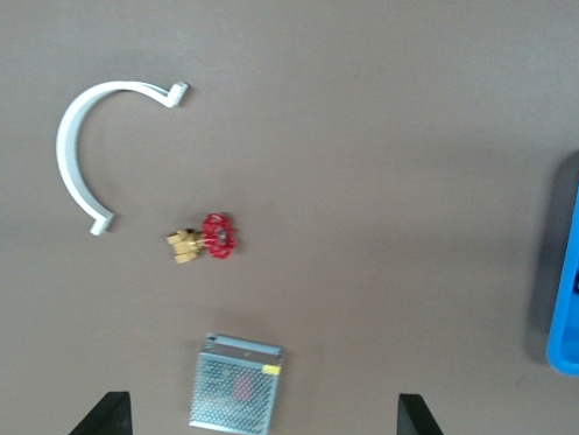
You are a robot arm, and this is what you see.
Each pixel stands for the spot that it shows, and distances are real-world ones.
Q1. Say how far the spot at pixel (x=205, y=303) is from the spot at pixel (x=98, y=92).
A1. 0.269 m.

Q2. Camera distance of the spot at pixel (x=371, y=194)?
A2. 0.513 m.

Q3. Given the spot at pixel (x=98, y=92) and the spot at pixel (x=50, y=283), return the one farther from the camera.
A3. The spot at pixel (x=50, y=283).

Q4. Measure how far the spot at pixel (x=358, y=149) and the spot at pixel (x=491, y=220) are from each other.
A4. 0.173 m.

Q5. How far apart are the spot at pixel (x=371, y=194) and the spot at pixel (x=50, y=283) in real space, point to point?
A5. 0.413 m.

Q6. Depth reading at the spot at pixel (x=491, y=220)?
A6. 0.511 m.

